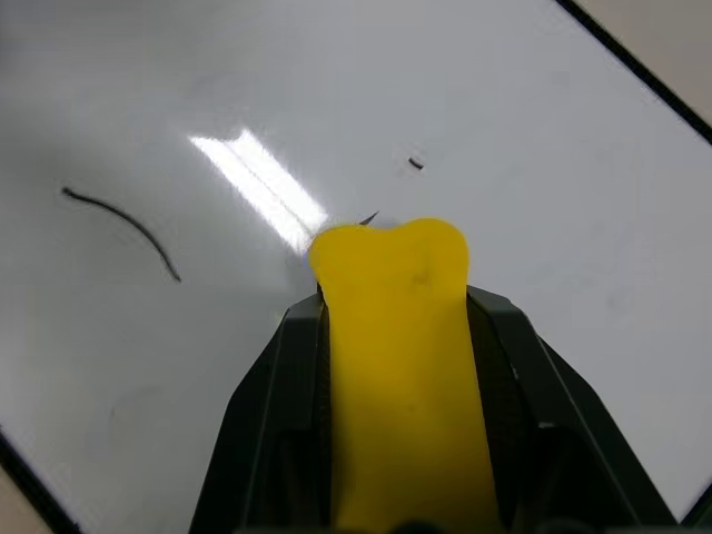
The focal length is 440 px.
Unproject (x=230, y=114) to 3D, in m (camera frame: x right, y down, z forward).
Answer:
(-0.032, -0.041, 0.117)

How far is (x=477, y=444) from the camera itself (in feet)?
0.250

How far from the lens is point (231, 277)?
0.360ft

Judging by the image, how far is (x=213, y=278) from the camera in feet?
0.357

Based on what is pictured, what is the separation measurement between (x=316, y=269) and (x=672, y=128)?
0.121m

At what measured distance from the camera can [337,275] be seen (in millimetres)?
93

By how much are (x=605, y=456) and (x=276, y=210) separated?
0.087 metres

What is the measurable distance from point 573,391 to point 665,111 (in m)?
0.114

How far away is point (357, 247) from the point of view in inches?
3.76

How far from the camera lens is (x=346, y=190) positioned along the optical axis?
119mm

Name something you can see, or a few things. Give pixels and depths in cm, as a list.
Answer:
- yellow eraser (398, 335): 8.6 cm

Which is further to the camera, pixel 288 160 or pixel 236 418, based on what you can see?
pixel 288 160

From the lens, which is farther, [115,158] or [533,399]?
[115,158]

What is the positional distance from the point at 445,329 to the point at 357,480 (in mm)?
32

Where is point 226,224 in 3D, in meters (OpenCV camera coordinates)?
(-0.032, -0.011, 0.112)

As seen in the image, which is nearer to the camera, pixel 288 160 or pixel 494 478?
pixel 494 478

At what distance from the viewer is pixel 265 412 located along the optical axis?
6.3cm

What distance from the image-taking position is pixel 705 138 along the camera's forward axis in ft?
0.438
